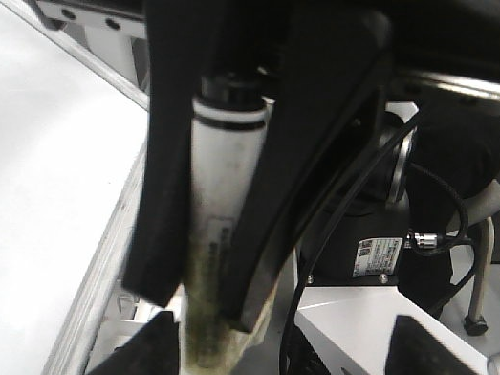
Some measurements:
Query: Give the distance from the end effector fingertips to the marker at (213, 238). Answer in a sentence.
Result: Distance from the claw tips to the marker at (213, 238) is estimated at 3.1 cm.
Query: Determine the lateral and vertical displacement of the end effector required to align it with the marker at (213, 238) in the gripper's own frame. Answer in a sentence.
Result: The alignment correction needed for the marker at (213, 238) in the gripper frame is 1.7 cm to the left and 2.5 cm up.
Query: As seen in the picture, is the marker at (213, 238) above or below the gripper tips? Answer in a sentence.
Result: In the picture, the marker at (213, 238) is above the gripper tips.
